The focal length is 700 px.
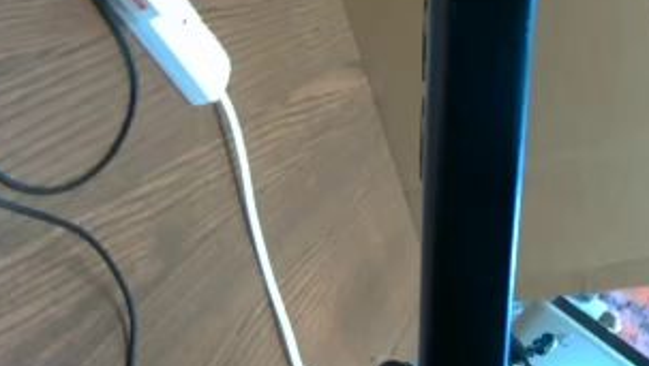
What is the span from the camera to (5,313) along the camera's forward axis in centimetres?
47.0

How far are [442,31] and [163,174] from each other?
0.577 m

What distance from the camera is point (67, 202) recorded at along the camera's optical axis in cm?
52.7

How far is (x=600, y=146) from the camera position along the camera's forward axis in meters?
0.952

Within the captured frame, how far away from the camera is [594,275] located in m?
1.021

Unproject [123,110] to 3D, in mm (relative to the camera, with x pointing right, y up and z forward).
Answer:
(-160, 60, 588)

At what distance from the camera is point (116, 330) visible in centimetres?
54.4

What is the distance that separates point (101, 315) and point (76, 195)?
0.089m

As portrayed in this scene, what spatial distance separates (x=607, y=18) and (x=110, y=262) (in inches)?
27.50

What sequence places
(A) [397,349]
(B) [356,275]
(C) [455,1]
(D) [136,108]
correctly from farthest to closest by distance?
(A) [397,349] → (B) [356,275] → (D) [136,108] → (C) [455,1]

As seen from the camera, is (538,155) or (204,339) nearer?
(204,339)

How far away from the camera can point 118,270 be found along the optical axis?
0.554 meters

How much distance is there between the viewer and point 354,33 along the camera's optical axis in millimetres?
1030

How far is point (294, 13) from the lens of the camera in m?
0.879

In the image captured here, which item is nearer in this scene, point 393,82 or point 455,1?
point 455,1

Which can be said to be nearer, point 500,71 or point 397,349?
point 500,71

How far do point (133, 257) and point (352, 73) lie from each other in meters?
0.513

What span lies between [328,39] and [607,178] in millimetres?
444

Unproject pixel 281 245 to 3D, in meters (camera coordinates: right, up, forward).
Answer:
(-0.042, -0.065, 0.757)

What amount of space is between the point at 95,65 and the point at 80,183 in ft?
0.320

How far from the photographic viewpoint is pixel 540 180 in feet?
3.293

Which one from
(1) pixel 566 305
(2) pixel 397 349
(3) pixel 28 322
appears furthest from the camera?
(2) pixel 397 349

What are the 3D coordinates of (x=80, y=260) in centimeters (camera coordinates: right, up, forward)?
(-17.1, -5.4, 52.8)
